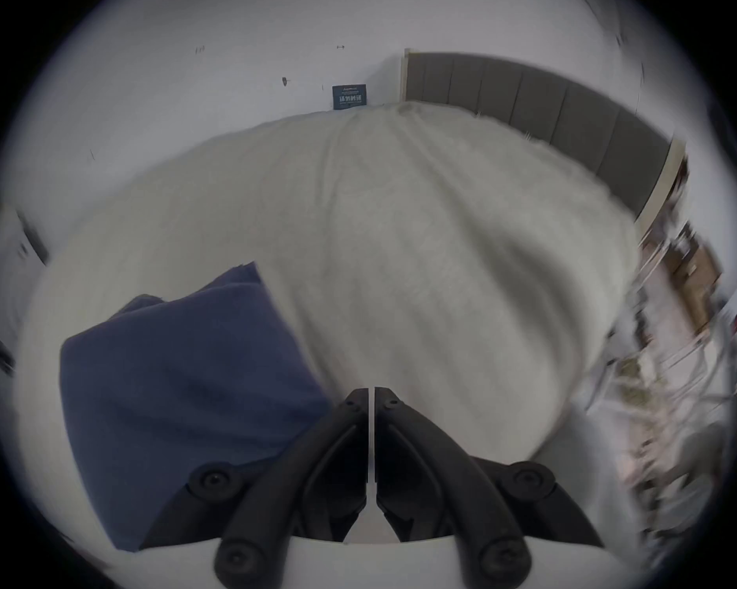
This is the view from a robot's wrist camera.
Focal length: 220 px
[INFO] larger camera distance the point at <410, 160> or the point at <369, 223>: the point at <410, 160>
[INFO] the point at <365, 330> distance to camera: 14.9 cm
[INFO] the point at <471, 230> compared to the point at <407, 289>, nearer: the point at <407, 289>
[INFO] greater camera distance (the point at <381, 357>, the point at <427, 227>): the point at <427, 227>
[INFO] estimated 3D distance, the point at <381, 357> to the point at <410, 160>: 30.0 cm
